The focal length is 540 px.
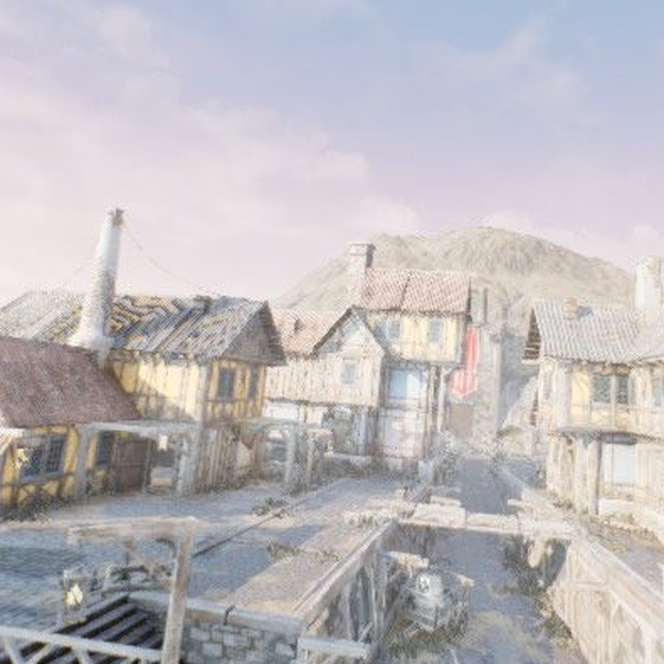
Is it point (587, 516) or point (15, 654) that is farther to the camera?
point (587, 516)

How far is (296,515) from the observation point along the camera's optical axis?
70.2 ft

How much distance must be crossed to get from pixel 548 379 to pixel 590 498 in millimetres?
5643

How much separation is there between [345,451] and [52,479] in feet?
52.3

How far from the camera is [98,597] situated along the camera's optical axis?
12.9 meters

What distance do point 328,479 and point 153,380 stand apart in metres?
10.6

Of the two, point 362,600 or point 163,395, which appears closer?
point 362,600

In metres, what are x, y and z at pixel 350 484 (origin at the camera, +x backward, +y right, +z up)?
(-28.46, 1.14, -7.96)

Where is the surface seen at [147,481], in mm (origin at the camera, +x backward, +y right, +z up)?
(-24691, -7624, -6358)

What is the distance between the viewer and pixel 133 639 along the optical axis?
12.3 metres

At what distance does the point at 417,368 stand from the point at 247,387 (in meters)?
10.6

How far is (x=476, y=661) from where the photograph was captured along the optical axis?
17.0 meters

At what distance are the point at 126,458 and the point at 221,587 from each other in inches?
466

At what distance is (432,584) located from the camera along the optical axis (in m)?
18.6

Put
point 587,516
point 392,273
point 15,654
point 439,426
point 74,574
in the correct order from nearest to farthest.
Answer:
point 74,574, point 15,654, point 587,516, point 439,426, point 392,273

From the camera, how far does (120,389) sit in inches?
994

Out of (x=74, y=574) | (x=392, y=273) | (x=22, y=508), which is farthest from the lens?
(x=392, y=273)

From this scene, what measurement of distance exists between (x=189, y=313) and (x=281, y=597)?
16544 mm

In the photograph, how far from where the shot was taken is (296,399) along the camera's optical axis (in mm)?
35871

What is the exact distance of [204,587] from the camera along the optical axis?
13.9m

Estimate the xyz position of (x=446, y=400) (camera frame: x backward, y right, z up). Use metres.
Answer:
(-34.64, 7.61, -4.55)

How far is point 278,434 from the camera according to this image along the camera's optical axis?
120 feet
